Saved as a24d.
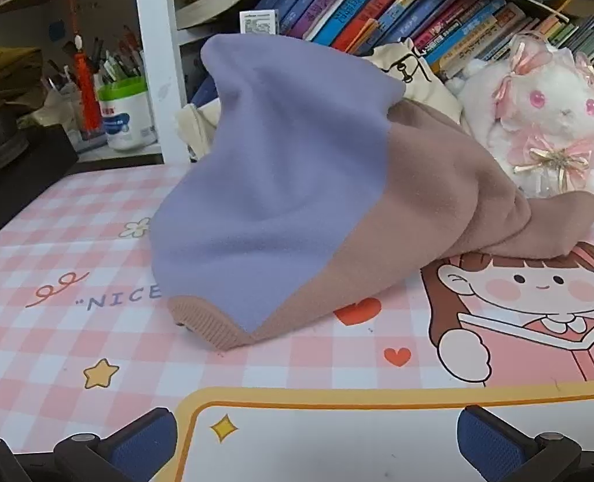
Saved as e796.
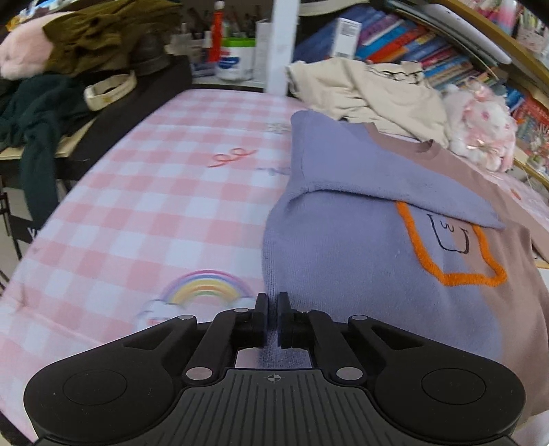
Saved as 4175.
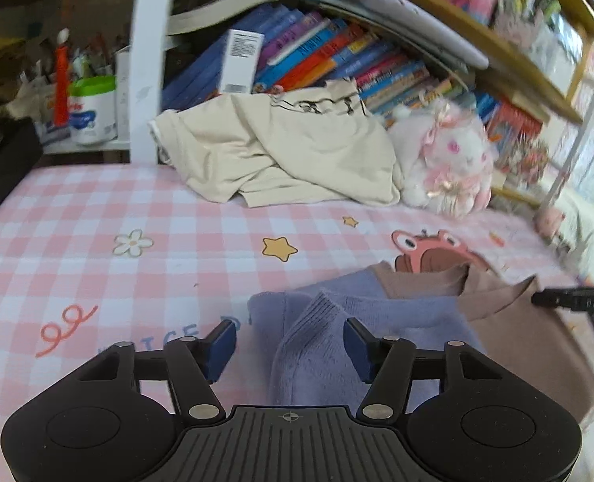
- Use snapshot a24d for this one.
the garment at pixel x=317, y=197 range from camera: 307 mm.
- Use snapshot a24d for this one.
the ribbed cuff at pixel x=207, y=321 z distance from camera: 259 mm.
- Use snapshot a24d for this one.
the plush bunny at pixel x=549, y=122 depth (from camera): 384 mm.
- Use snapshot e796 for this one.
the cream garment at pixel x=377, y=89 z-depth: 400 mm.
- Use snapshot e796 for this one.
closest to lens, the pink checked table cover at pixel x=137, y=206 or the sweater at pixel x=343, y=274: The sweater.
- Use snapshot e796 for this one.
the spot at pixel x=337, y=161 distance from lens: 266 mm.
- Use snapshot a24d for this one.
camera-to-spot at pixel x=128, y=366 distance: 256 mm.
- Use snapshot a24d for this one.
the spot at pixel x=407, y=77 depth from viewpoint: 491 mm.
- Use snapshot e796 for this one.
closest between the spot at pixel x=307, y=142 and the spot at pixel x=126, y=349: The spot at pixel x=126, y=349.
